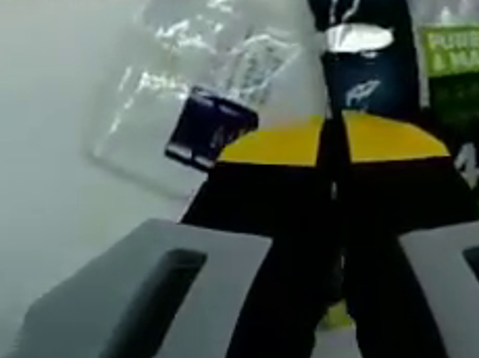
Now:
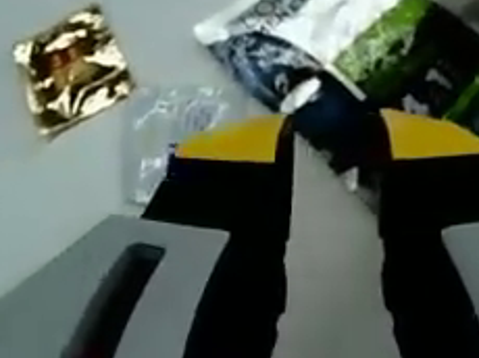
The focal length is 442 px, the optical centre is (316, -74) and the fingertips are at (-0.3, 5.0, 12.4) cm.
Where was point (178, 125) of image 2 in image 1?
[219, 65]
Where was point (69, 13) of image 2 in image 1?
out of view
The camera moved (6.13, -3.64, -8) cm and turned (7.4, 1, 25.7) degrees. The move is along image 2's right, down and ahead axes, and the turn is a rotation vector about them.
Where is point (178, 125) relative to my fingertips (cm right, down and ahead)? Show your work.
Match in image 1: (219, 65)
Lens distortion: too large to triangulate
Depth ≈ 19.8 cm
Right of the camera ≈ -6.9 cm
Down from the camera ≈ 10.0 cm
From the fingertips = (right, down, depth) - fingertips = (-6.9, 10.0, 19.8) - (-0.3, 5.0, 12.4) = (-6.6, 5.0, 7.4) cm
If I closed now, would that point be between the fingertips? no
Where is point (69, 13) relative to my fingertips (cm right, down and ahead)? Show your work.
Match in image 1: out of view, so can't triangulate
Depth ≈ 23.3 cm
Right of the camera ≈ -14.9 cm
Down from the camera ≈ 5.2 cm
From the fingertips = (right, down, depth) - fingertips = (-14.9, 5.2, 23.3) - (-0.3, 5.0, 12.4) = (-14.6, 0.2, 10.9) cm
If I closed now, would that point be between the fingertips? no
